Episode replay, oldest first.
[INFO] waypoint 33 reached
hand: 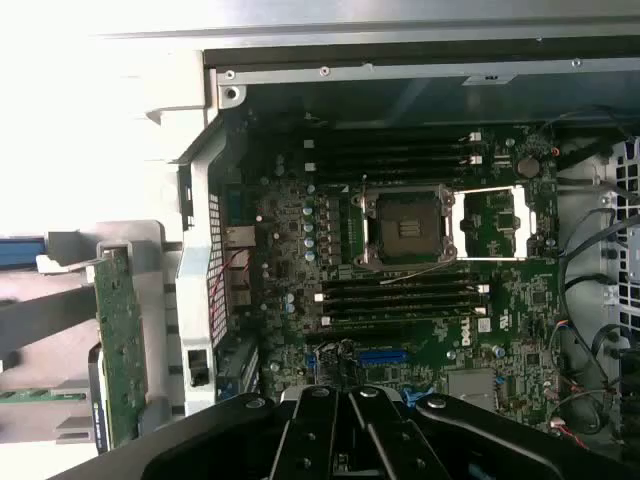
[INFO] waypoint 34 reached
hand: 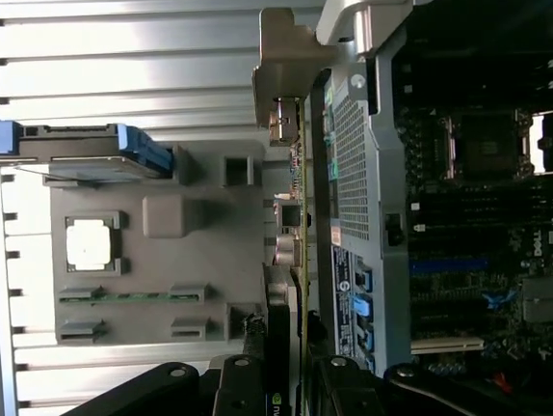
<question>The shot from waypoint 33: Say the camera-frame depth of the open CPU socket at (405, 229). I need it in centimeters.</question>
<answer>Approx. 36.0 cm.</answer>
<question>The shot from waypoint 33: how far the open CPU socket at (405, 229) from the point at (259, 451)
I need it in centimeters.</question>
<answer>Approx. 28.7 cm.</answer>
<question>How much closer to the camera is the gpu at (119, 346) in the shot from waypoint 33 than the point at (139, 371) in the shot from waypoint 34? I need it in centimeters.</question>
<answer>7.6 cm.</answer>
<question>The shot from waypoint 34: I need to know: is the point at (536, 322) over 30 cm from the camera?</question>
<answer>Yep.</answer>
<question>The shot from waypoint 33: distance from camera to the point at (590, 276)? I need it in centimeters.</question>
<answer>Approx. 37.9 cm.</answer>
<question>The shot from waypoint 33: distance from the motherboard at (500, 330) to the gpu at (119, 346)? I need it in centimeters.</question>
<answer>Approx. 33.6 cm.</answer>
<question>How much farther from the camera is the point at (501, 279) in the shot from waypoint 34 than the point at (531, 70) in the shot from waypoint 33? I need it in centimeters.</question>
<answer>17.9 cm.</answer>
